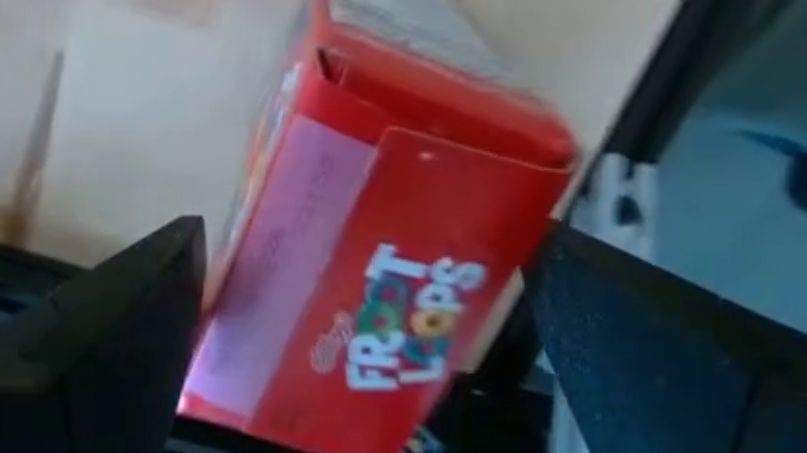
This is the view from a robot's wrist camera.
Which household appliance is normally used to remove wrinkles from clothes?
An iron
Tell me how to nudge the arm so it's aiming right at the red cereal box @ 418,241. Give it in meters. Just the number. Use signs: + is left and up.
[-0.006, +0.008]
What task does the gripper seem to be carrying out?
Grasping a cereal box
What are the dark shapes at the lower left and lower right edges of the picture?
The gripper's fingers
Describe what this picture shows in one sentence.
A red Froot Loops box with a pinkish-purple side panel sits between two dark gripper fingers, with a pale surface behind it and blurry blue and black items to the right.
